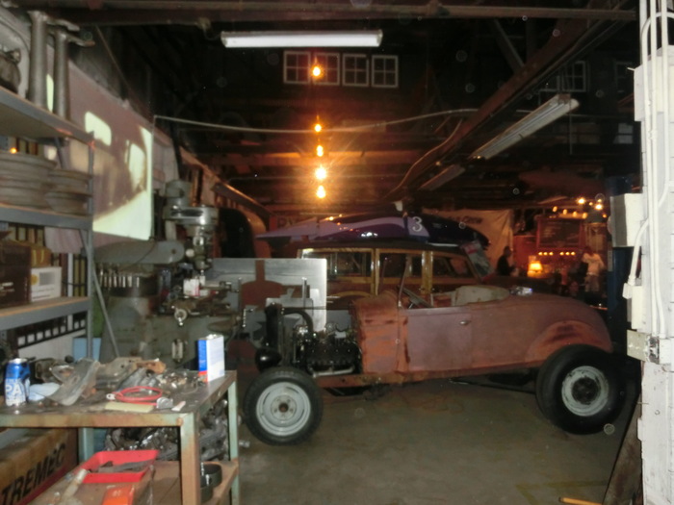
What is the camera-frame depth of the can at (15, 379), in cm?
148.0
